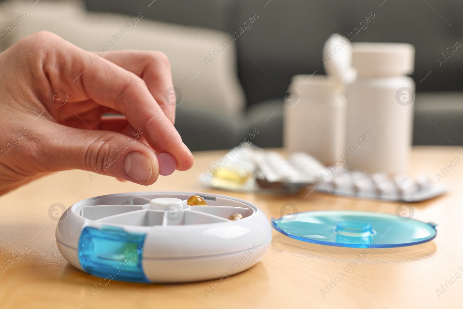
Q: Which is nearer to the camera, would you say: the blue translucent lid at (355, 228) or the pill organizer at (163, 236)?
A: the pill organizer
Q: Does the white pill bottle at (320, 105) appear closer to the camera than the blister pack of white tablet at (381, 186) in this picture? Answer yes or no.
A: no
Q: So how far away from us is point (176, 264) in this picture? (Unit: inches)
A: 10.3 inches
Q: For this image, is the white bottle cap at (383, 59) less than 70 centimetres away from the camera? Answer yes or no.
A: yes
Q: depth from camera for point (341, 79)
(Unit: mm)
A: 518 millimetres
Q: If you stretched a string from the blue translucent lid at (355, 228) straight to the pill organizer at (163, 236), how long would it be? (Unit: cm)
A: 10.3 centimetres
